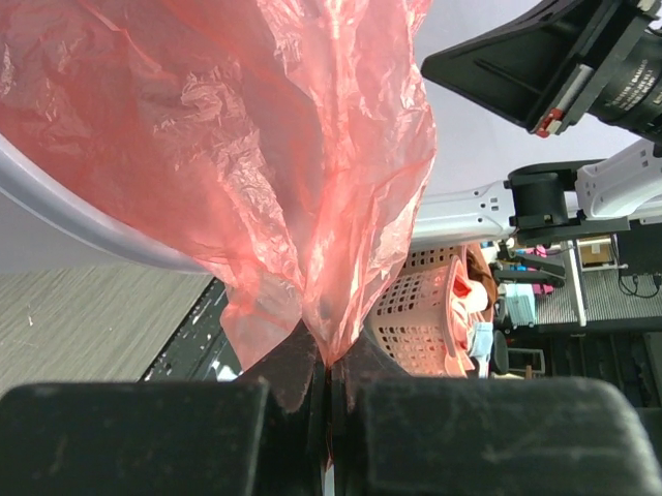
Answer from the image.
Okay, point [77, 454] versus point [482, 174]: which one's closer to the camera? Point [77, 454].
Which is the more faraway one, point [602, 57] or point [473, 360]? Point [473, 360].
Estimate the distance between the camera and point [483, 274]. No need to be exact. Spell it out. One hundred eight centimetres.
Checking: how far is point [553, 355] from my camera right now? No need to be exact. Spell it out. Four hundred seventy-four centimetres.
Based on this photo, what's the distance between point [77, 454] and point [433, 238]? No need to be exact. Spell it out. Fifty-nine centimetres.
